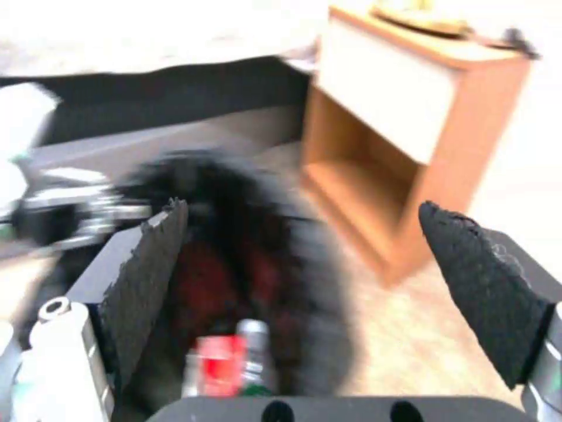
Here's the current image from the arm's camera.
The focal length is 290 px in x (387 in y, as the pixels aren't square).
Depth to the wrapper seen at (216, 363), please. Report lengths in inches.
Roughly 15.4 in.
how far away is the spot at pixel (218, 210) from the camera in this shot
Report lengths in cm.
Roughly 32.9 cm.
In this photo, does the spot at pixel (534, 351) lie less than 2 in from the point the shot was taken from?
No.
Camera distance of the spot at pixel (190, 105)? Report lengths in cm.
Roughly 75.3 cm.
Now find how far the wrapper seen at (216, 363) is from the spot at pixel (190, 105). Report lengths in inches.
Roughly 21.2 in.
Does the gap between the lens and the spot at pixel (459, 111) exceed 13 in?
Yes.
